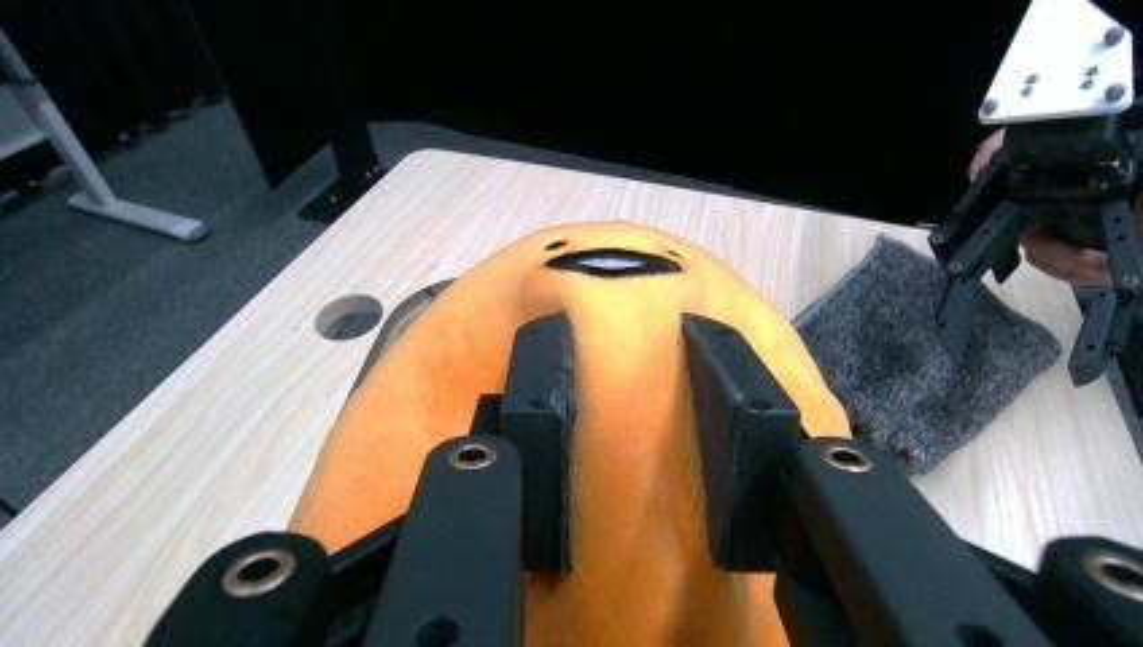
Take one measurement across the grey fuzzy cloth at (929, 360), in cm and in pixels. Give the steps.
True size ~ 12.8 cm
Edges: (848, 276), (989, 421)
Size in the image = sqrt((989 - 848)**2 + (421 - 276)**2) = 202 px
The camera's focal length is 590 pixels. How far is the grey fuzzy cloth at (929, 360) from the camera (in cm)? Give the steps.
Distance from the camera = focal length * true size / size in the image = 590 * 12.8 / 202 = 37.4 cm
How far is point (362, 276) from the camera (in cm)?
47.2
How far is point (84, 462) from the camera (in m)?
0.35
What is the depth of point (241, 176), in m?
1.88
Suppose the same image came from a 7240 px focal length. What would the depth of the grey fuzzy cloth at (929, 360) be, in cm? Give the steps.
Distance from the camera = focal length * true size / size in the image = 7240 * 12.8 / 202 = 458.8 cm
